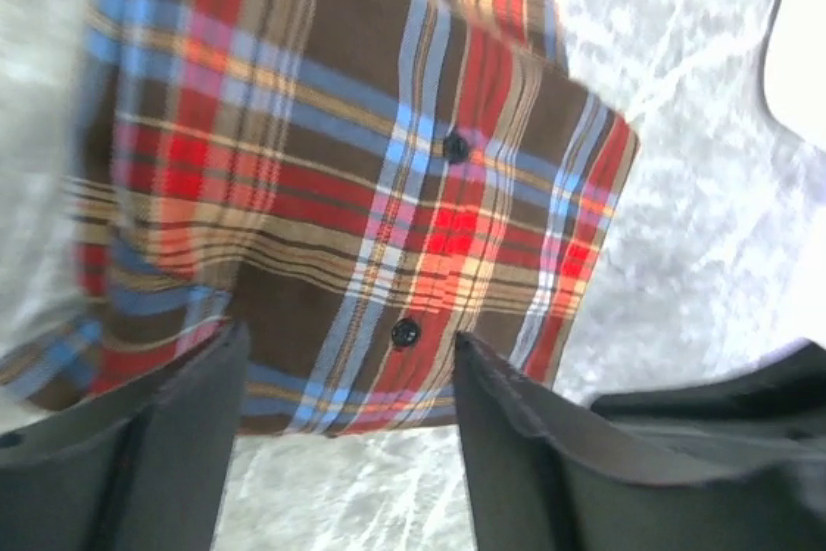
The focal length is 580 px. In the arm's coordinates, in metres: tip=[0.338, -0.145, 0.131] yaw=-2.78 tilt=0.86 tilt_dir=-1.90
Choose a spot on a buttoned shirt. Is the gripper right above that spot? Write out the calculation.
Buttoned shirt: pixel (389, 165)
Where the gripper would land: (218, 268)
Gap right in the image ≈ 0.072 m
Gap up in the image ≈ 0.037 m
Image right, in the arm's axes = (cos(yaw), sin(yaw)) = (cos(-2.78), sin(-2.78)) = (-0.935, -0.354)
Image up, in the arm's axes = (-sin(yaw), cos(yaw)) = (0.354, -0.935)
Move = gap right × image right + gap up × image up = 0.072 × (-0.935, -0.354) + 0.037 × (0.354, -0.935) = (-0.054, -0.060) m
Goal = tip + move = (0.338, -0.145) + (-0.054, -0.060) = (0.284, -0.205) m
Distance to move = √((-0.054)² + (-0.060)²) = 0.081 m
Lined up (within 0.02 m)? 0.081 ≥ 0.02, so no
